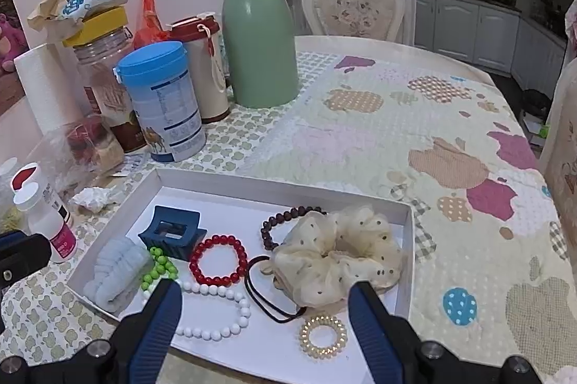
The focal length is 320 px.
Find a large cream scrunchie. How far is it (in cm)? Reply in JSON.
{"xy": [339, 253], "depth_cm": 29.4}
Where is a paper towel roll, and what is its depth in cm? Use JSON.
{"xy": [45, 87], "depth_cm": 41.6}
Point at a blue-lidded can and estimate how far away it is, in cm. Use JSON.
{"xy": [161, 102], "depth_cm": 42.1}
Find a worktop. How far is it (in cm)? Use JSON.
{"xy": [380, 138], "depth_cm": 46.7}
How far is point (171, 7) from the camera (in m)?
0.713
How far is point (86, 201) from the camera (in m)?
0.405
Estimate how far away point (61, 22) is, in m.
0.347
